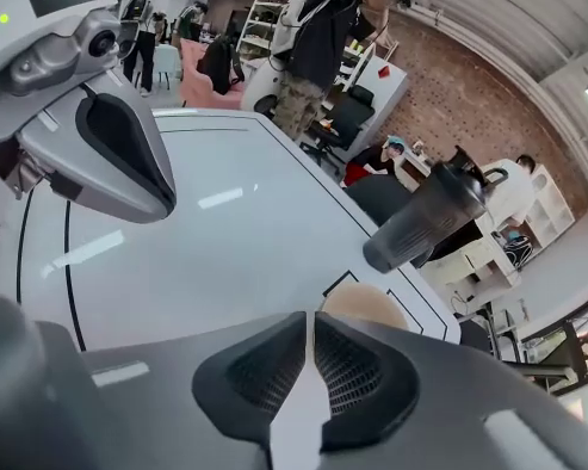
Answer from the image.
### Not the pixel distance, the real one: how far is the point at column 226, row 144 from the point at column 431, row 156?
About 297.9 cm apart.

### how far the point at column 211, row 205 from the point at column 200, row 300
Looks like 12.9 cm.

### The point at column 416, row 127 to the point at column 271, row 161, how far?
Approximately 291.4 cm.

### Depth reading at the point at column 416, row 127?
The camera is 206.1 cm from the point at column 416, row 127.

### between the point at column 431, row 156 and the point at column 200, row 300 which is further from camera
Farther: the point at column 431, row 156

### Out of the point at column 211, row 205 and the point at column 323, row 233, which one is the farther away?
It's the point at column 323, row 233.

